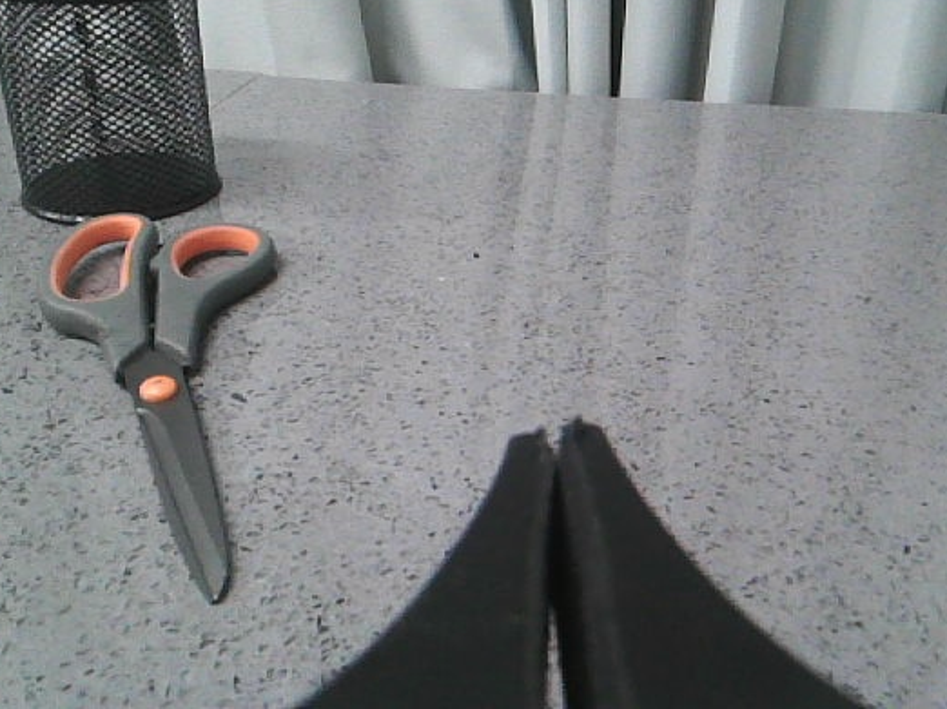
[request] From the wrist camera, does the scissors show up left or right of the gripper?
[reply] left
[request] Tell me whether the jaws would still fall short of the scissors once pushed 300 mm along their axis.
[reply] no
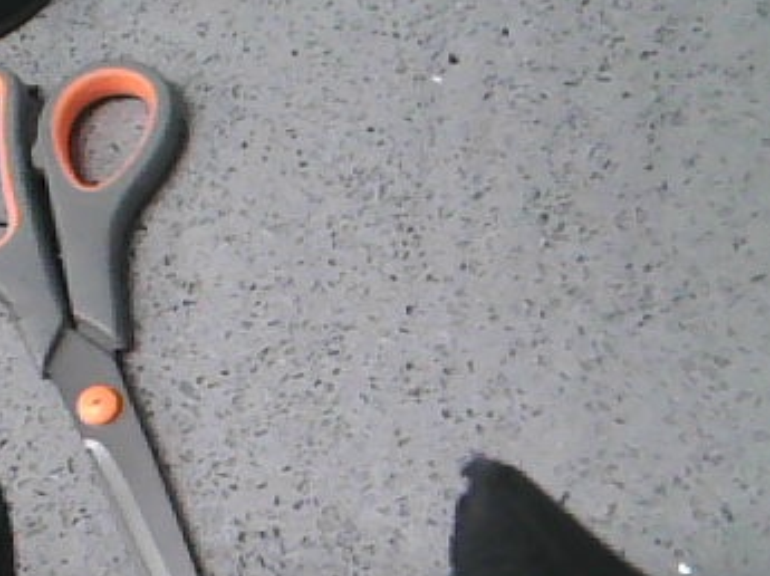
[request] From the wrist camera, does the scissors show up left or right of the gripper?
[reply] left
[request] Tell me whether the jaws would still fall short of the scissors once pushed 80 mm along their axis.
[reply] yes
